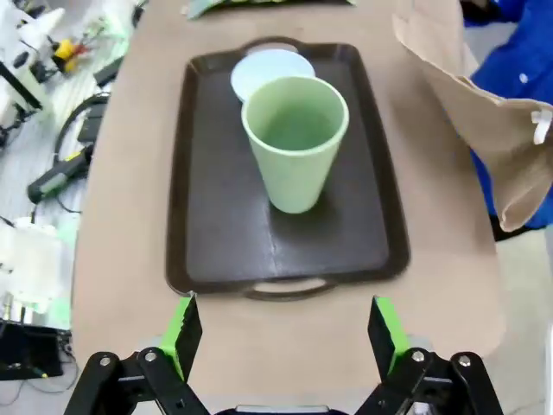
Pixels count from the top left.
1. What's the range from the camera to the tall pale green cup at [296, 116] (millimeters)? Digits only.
305
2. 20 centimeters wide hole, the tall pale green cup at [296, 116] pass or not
yes
